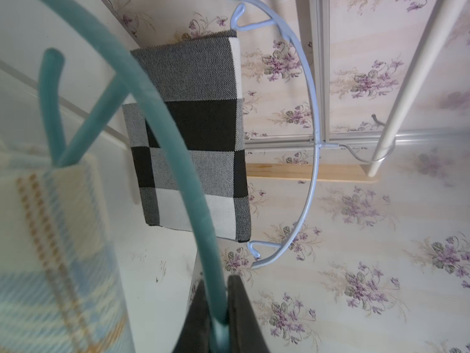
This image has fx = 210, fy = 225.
(1) With depth held fixed, what translation aligns the gripper with the black-and-white checked cloth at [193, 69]?
Solution: left: 0.041 meters / up: 0.065 meters
(2) How far away does the black-and-white checked cloth sit from the point where this was shot?
Solution: 0.303 meters
